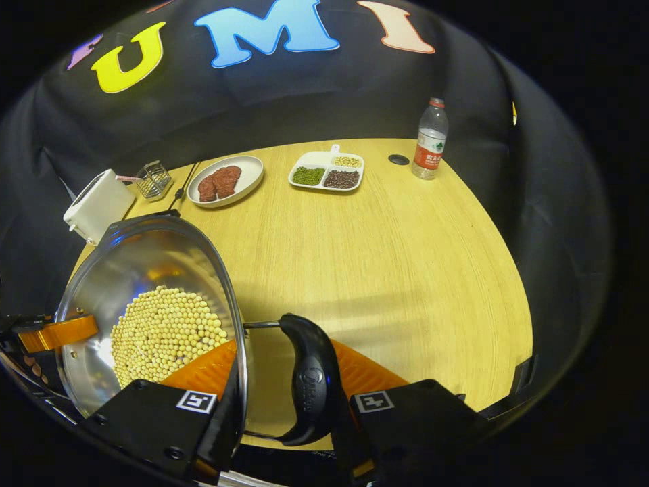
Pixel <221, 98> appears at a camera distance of 44.5 centimetres.
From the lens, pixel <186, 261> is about 16.8 centimetres away.
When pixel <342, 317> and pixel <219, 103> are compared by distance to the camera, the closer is pixel <342, 317>.
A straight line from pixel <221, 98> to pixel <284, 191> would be 40.6 centimetres long.
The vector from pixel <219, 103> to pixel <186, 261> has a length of 59.7 centimetres.
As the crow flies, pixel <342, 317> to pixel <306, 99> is 62.5 centimetres.
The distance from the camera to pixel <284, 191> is 45.9 centimetres.
